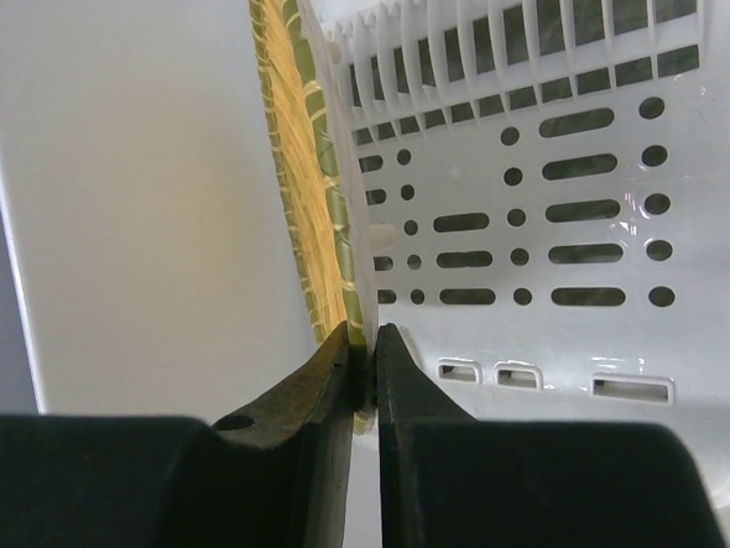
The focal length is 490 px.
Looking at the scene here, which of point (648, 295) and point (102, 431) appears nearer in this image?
point (102, 431)

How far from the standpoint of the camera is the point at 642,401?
198mm

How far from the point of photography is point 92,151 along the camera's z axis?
0.223m

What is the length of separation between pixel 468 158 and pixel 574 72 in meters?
0.058

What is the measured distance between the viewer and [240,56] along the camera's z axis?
10.95 inches

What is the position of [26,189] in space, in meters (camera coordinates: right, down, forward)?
(-0.140, -0.035, 0.205)

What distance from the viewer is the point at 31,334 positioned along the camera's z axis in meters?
0.208

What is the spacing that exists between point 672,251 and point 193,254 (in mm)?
222

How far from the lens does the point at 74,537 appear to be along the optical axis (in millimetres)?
31

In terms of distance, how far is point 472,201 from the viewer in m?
0.231

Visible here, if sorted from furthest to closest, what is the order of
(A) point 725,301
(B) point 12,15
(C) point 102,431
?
(B) point 12,15, (A) point 725,301, (C) point 102,431

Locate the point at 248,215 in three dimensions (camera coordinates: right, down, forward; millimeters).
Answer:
(-67, -33, 281)

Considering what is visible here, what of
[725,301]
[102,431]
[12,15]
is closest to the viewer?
[102,431]

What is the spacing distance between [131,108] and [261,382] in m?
0.161

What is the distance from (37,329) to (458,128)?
205 mm

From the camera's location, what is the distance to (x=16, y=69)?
203 millimetres

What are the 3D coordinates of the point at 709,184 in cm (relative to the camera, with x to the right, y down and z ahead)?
(12.7, -3.3, 17.3)

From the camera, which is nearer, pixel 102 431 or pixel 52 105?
pixel 102 431

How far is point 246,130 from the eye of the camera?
0.281 metres

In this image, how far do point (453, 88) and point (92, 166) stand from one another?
0.169 metres

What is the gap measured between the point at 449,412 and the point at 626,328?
15.1 centimetres

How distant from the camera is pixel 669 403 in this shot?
192mm

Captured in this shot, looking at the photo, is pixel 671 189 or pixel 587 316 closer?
pixel 671 189
